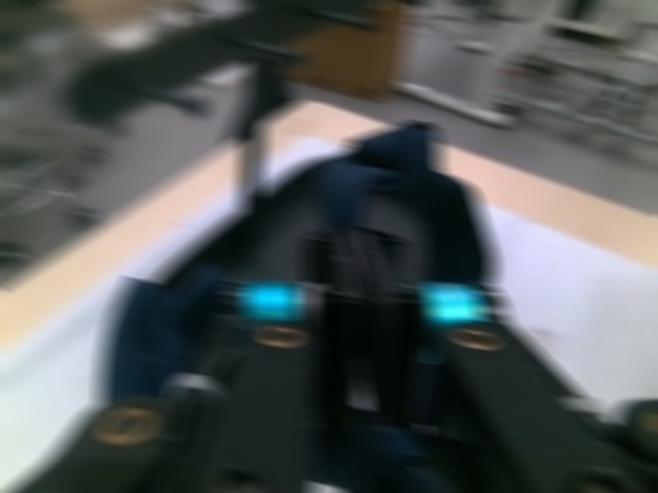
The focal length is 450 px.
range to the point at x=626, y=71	2.36 m
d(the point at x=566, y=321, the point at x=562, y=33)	2.95 m
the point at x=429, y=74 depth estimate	2.19 m
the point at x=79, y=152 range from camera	1.58 m
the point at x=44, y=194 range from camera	1.17 m
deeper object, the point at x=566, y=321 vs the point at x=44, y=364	the point at x=566, y=321
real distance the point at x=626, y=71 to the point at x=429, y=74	1.06 m
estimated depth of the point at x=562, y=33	2.69 m
